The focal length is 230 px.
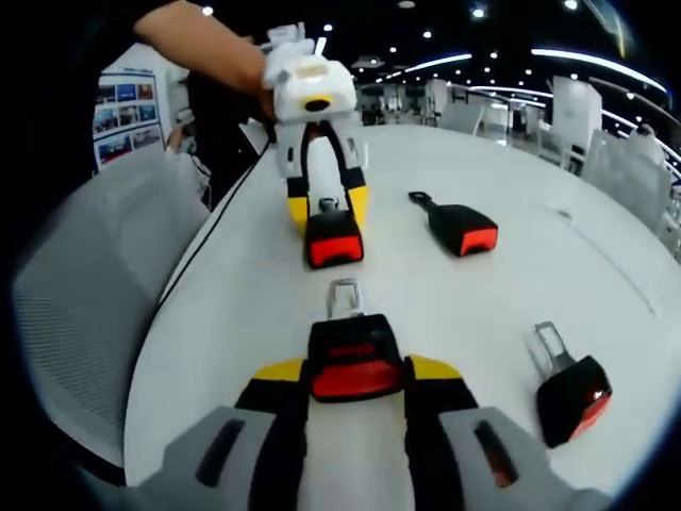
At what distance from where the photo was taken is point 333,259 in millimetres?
195

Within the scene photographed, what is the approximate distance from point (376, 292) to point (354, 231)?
56mm

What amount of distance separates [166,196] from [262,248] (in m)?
0.210

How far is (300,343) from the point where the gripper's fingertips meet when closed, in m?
0.041

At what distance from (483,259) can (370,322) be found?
14.0cm

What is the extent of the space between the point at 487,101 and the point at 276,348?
6.643 metres

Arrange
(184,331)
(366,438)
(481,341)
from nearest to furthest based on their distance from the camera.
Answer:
(366,438)
(481,341)
(184,331)

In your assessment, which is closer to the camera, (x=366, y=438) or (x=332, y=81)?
(x=366, y=438)

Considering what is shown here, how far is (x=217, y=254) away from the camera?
243 millimetres

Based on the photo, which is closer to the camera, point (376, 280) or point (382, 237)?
point (376, 280)

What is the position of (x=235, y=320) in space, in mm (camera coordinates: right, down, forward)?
(-91, 48, 161)

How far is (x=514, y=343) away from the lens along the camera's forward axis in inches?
4.60

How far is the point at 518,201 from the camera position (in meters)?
0.288

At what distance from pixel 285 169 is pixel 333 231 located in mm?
90

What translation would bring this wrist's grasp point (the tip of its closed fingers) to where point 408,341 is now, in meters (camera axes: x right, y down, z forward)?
(0.034, -0.010, 0.010)

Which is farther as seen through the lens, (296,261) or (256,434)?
(296,261)

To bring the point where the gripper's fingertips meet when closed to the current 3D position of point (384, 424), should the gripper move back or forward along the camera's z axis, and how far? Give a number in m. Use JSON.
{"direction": "back", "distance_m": 0.030}

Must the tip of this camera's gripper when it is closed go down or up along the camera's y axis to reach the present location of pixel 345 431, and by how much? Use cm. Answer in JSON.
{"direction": "down", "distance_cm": 2.8}

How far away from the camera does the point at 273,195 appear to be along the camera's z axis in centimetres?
37.9

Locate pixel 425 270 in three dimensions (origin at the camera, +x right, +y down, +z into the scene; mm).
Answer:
(66, 8, 186)

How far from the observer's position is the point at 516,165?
1.603 feet

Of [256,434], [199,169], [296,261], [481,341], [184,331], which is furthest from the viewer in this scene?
[199,169]

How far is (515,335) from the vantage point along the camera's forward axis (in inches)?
4.77

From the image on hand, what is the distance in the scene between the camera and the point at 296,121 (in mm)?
188

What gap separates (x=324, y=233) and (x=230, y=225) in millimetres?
198

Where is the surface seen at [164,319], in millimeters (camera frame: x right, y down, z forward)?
(-184, 59, 163)

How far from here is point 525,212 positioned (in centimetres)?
25.8
